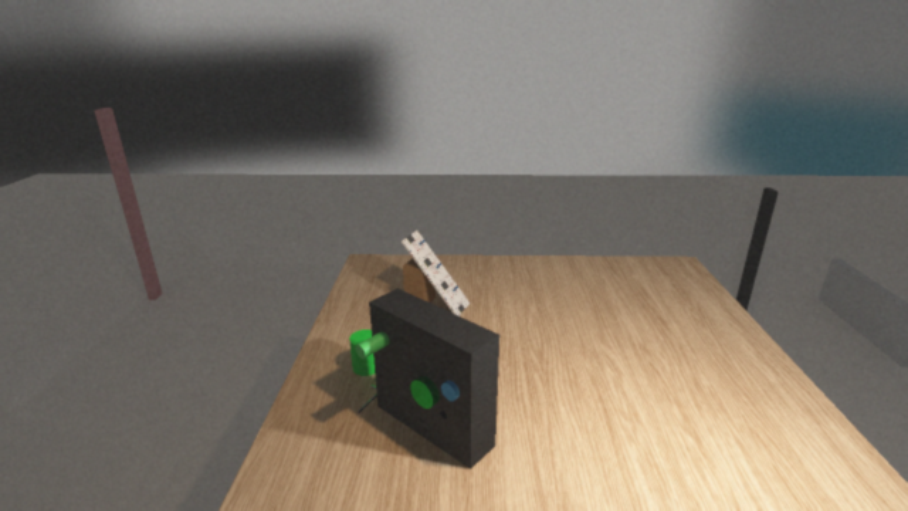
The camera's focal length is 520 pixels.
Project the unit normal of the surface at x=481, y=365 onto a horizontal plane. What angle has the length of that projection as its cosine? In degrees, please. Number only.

0

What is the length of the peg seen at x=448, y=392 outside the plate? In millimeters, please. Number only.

7

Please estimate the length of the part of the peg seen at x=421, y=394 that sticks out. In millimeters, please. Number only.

13

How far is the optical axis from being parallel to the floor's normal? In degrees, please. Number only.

65

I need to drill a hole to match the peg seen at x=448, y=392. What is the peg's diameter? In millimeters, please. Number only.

26

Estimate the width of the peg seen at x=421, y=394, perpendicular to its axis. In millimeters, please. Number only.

42

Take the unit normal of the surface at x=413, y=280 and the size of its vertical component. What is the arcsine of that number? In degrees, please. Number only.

0

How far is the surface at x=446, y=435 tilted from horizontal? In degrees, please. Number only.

90

